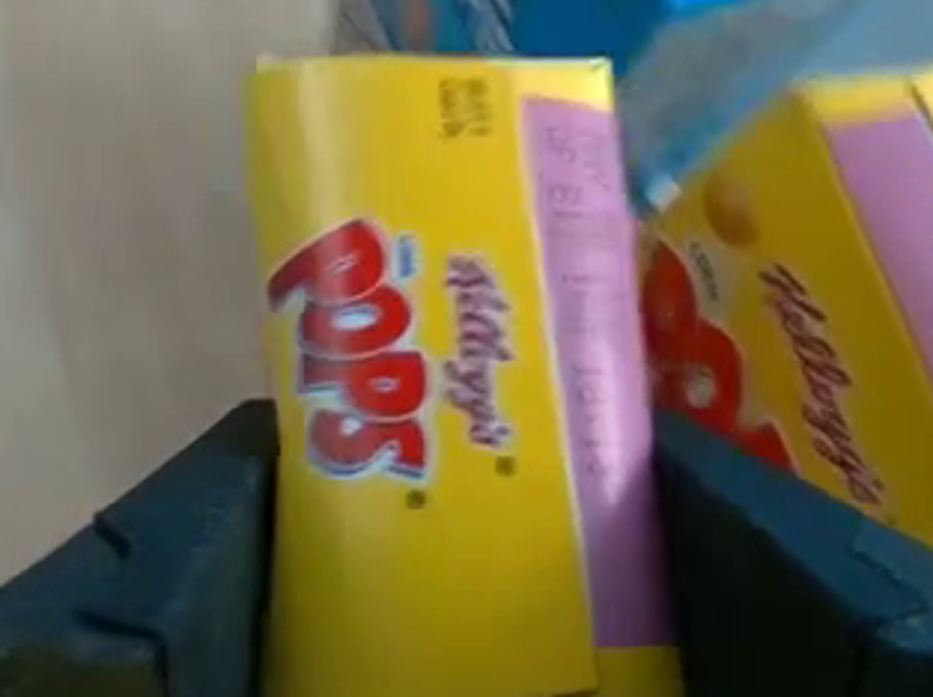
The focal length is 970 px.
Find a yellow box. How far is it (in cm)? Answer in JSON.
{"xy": [466, 555], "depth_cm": 8.9}
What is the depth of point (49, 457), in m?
0.208
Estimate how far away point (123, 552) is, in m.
0.069
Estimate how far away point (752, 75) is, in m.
0.154
